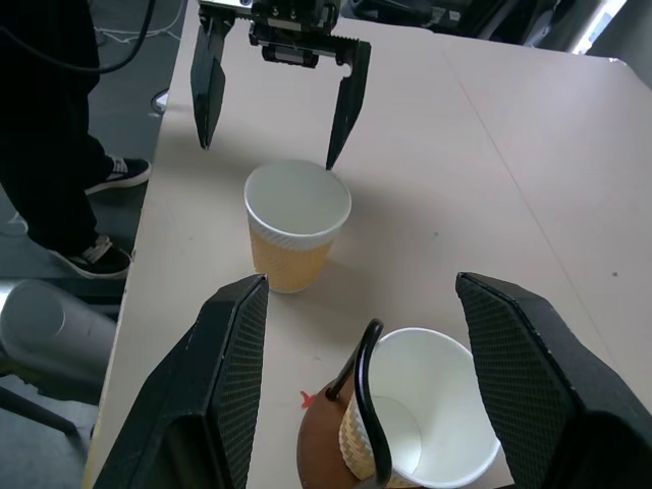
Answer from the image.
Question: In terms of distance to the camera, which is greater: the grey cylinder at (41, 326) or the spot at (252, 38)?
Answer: grey cylinder at (41, 326)

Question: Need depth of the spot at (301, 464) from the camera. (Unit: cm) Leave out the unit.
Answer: 21.5

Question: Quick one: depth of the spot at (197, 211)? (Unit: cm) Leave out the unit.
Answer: 34.4

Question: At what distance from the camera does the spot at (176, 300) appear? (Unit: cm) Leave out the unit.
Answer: 29.3

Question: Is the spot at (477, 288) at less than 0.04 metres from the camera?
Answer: no

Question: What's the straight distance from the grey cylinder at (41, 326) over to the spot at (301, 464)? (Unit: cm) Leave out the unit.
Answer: 29.4

